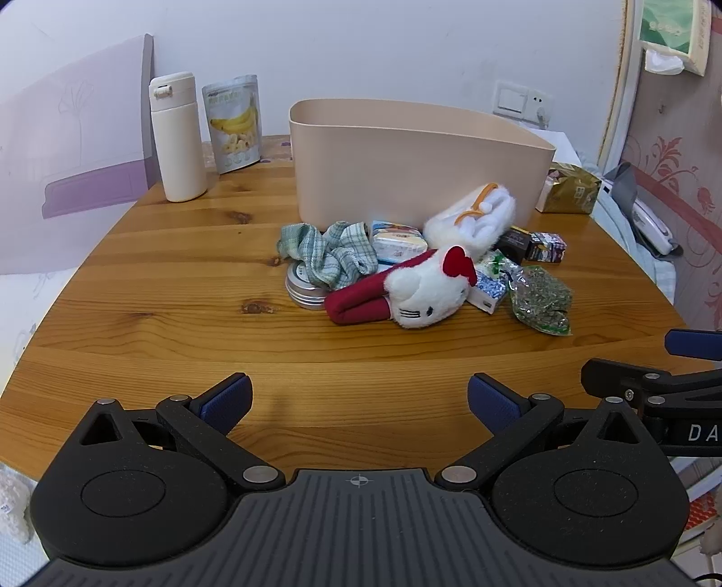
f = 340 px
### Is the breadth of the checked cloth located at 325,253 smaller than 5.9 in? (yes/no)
yes

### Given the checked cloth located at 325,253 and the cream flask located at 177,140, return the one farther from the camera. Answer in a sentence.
Between the checked cloth located at 325,253 and the cream flask located at 177,140, the more distant from the lens is the cream flask.

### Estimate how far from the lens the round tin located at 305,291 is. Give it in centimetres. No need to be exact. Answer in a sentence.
Seen from the camera, the round tin located at 305,291 lies at a depth of 25 cm.

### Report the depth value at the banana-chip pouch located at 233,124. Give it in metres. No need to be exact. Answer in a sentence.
The distance between the lens and the banana-chip pouch located at 233,124 is 0.46 m.

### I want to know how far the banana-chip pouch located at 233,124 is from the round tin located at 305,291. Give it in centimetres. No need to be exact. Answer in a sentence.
The Euclidean distance from the banana-chip pouch located at 233,124 to the round tin located at 305,291 measures 37 cm.

